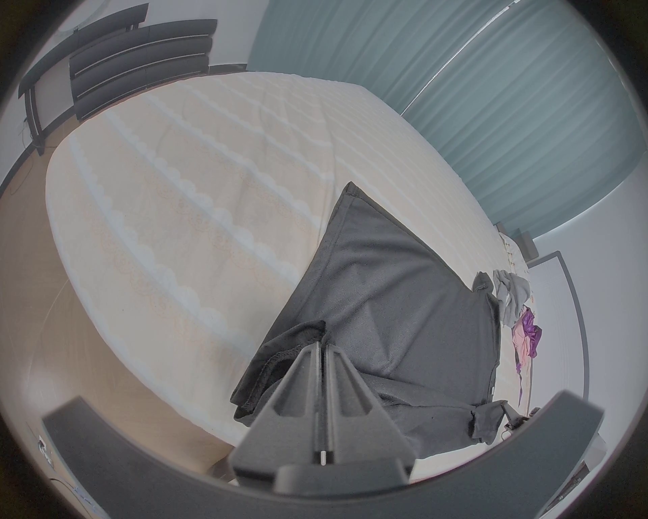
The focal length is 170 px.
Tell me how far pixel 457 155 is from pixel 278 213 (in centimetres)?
158.7

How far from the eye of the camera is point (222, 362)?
11.7cm

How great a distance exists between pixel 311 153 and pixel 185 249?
230mm

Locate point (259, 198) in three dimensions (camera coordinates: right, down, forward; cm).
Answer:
(-7.3, -6.9, 18.6)

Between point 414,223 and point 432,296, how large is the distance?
14.4 cm

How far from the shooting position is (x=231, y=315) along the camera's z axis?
0.13m

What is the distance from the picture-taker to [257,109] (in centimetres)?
25.0

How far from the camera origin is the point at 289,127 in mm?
263

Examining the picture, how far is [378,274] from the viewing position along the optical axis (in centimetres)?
21.4

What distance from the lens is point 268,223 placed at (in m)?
0.18

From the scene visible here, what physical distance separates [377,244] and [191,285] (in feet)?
0.71

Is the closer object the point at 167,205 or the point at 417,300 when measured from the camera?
the point at 167,205

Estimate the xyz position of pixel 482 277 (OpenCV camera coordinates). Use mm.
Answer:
(457, 53, 393)

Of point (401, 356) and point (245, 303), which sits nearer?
point (245, 303)

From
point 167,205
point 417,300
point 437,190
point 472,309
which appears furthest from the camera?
point 437,190

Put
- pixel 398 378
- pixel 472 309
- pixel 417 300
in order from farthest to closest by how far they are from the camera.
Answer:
1. pixel 472 309
2. pixel 417 300
3. pixel 398 378

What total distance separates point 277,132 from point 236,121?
0.07 metres

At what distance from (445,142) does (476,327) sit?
1.41 meters

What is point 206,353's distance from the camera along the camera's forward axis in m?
0.11

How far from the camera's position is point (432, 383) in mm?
191

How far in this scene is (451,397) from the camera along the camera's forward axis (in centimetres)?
19.3

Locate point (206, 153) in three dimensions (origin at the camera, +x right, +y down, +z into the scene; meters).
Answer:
(-0.148, -0.134, 0.174)

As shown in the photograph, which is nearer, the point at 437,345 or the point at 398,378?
the point at 398,378
